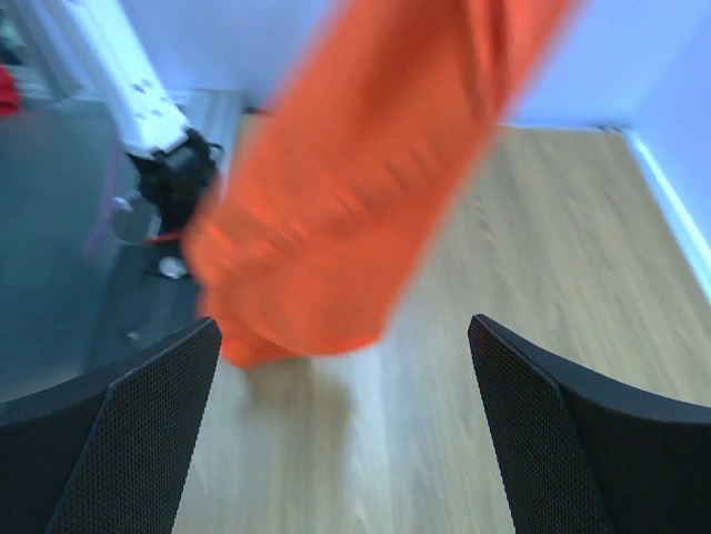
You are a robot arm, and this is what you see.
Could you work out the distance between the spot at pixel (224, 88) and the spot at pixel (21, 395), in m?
That's roughly 0.561 m.
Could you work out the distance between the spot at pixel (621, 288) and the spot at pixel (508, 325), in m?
That's roughly 0.188 m.
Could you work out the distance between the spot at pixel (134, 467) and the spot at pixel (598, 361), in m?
That's roughly 0.582 m.
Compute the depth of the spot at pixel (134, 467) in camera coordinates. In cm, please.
Around 9.5 cm.
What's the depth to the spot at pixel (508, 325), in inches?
About 22.4 in from the camera.
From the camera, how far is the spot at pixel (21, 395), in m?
Around 0.471 m.
